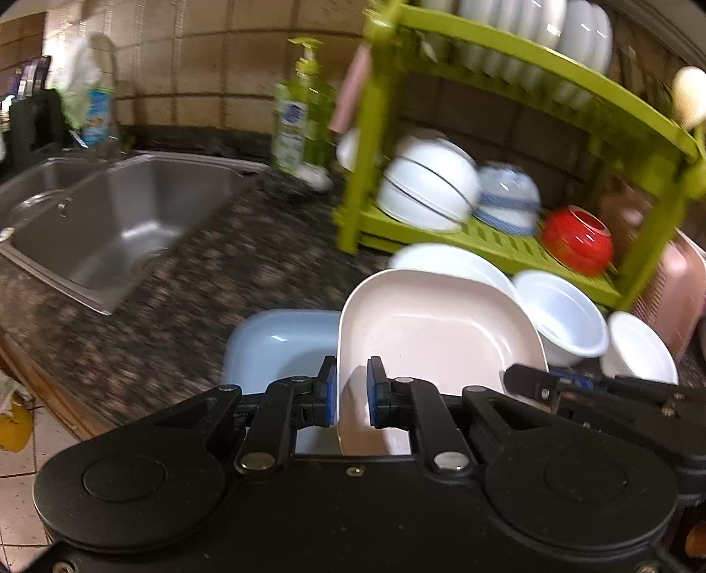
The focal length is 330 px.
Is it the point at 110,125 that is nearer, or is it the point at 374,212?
the point at 374,212

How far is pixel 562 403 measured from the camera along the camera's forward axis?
0.12 meters

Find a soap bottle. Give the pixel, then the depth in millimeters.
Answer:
(300, 124), 516 millimeters

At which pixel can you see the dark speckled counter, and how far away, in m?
(185, 318), 0.293 m

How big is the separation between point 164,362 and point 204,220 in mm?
248

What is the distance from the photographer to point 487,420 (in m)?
0.07

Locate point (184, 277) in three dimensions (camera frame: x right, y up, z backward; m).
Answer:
(-0.194, 0.011, -0.337)

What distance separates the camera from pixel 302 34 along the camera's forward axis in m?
0.49

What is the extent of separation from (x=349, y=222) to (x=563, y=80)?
1.054 feet

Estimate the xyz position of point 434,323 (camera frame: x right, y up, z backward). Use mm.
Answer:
(47, -22, -194)

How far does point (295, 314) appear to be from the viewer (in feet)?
0.93

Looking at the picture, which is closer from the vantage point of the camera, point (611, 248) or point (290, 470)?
point (290, 470)

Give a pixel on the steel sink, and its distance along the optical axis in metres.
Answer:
(133, 221), 0.665 metres

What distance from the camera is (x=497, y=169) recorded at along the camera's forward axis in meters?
0.42

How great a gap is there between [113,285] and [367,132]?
0.61 metres

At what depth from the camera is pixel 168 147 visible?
66.4 cm

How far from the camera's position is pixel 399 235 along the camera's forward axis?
0.39 metres

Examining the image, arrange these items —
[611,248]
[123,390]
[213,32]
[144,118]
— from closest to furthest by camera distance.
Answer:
1. [123,390]
2. [611,248]
3. [213,32]
4. [144,118]

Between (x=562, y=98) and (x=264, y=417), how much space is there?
0.44 metres

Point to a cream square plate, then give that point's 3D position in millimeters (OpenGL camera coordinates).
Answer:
(441,326), at (51, -24, -193)

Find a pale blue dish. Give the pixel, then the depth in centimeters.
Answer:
(283, 344), 27.4 centimeters

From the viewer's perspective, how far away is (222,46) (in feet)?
1.71
